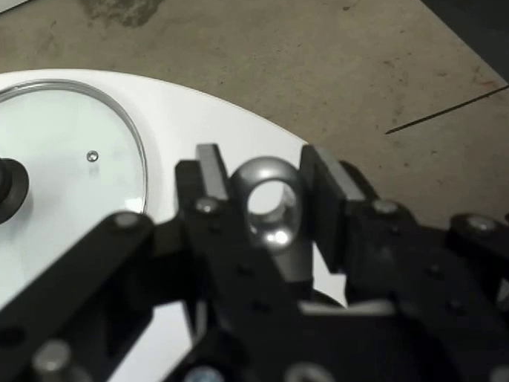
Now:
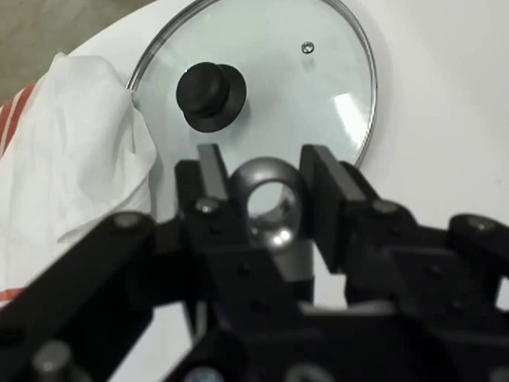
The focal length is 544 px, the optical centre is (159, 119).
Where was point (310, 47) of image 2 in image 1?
[95, 156]
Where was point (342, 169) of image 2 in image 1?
on the gripper
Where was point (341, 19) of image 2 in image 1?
[127, 134]
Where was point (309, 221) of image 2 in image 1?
on the gripper
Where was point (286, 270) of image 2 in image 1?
on the gripper
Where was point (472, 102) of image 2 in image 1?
hidden
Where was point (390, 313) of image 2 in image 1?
on the gripper
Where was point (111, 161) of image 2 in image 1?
out of view
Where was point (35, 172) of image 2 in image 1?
out of view
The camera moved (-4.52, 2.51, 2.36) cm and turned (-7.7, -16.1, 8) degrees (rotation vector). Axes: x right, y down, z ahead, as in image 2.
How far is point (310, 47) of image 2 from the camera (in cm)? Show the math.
Match in image 1: (95, 156)
Lens distortion: small
Corrected for the turn = (95, 156) rotated by (7.7, 16.1, -8) degrees = (249, 80)
Shift in x = 249 - 310 = -61 px
Pixels from centre = 249 - 159 = 90 px
Depth = (focal length · move right - pixels from centre · move ahead) / shift = (544 · (-4.52) - 90 · 2.36) / (-61) = (-2458.88 - 212.4) / (-61) = -2671.28 / (-61) = 43.8 cm
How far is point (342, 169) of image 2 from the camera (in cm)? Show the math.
Match in image 1: it moves with the camera, so can't triangulate
Estimated depth ≈ 15.0 cm
